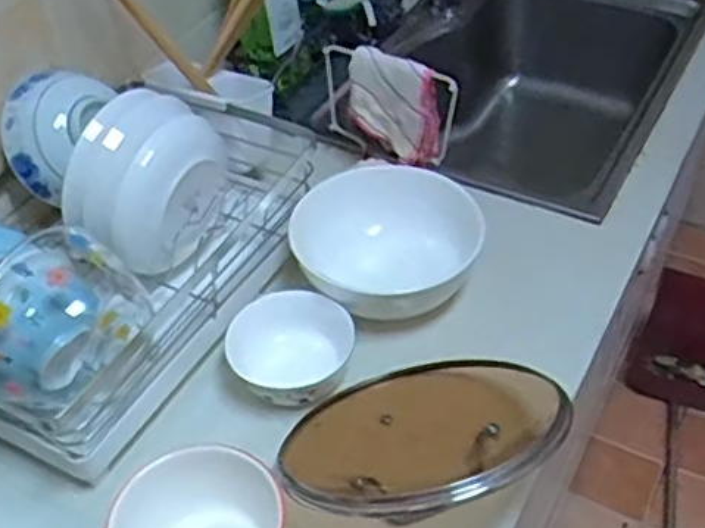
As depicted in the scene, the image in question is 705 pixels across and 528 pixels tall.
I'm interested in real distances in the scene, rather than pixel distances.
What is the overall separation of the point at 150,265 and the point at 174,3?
0.36 meters

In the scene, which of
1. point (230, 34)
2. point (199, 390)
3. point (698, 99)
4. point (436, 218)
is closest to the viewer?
point (199, 390)

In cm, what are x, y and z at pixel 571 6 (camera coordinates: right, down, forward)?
(33.6, -39.3, 131.1)

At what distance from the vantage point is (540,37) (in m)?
1.38

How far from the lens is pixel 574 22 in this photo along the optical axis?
1.33 m

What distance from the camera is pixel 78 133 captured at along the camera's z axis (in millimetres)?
834

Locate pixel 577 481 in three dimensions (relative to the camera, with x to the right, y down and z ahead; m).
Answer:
(0.411, 0.399, 1.513)

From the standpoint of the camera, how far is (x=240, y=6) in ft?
3.40

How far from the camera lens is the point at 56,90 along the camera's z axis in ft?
2.77

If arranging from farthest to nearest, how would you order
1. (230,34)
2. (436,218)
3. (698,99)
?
(698,99), (230,34), (436,218)

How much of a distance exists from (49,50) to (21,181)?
5.65 inches

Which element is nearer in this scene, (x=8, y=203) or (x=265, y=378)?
(x=265, y=378)

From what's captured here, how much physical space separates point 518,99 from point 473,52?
0.12 m

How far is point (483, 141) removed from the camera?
60.43 inches

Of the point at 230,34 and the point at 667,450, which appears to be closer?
the point at 230,34

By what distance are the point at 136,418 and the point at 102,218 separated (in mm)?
199

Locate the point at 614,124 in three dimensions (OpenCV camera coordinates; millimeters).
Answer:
(443, -235, 1437)

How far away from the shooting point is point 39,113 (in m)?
0.83

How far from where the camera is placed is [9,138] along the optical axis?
0.83 meters

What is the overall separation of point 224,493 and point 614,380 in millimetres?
1105

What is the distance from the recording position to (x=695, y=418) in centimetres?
158.1

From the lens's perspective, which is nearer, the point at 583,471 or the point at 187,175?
the point at 187,175

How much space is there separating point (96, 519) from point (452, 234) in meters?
0.44
